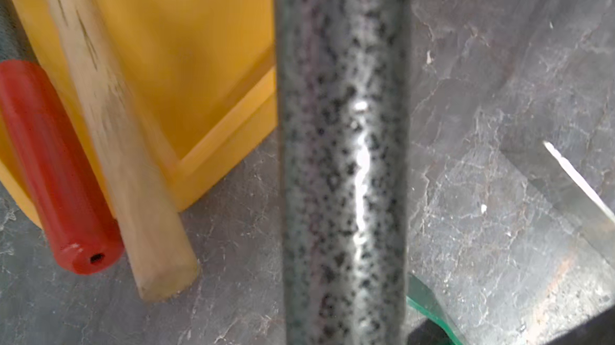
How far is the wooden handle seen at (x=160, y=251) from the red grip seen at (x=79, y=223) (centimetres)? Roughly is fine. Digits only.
4
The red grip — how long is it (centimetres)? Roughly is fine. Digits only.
12
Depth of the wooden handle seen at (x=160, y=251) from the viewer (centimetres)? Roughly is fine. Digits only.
15
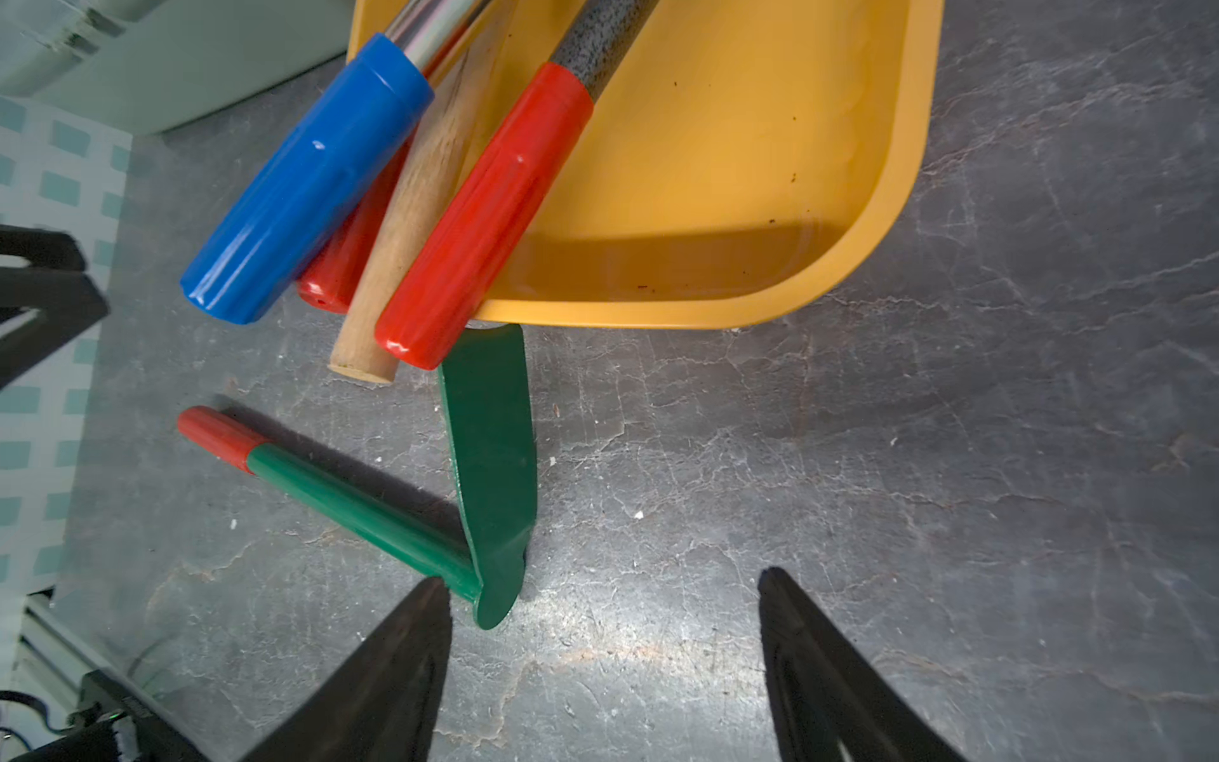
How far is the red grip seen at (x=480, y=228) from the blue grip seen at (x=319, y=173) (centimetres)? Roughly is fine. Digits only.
6
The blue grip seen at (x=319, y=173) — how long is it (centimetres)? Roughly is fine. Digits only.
11
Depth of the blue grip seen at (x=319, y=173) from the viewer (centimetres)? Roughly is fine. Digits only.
15
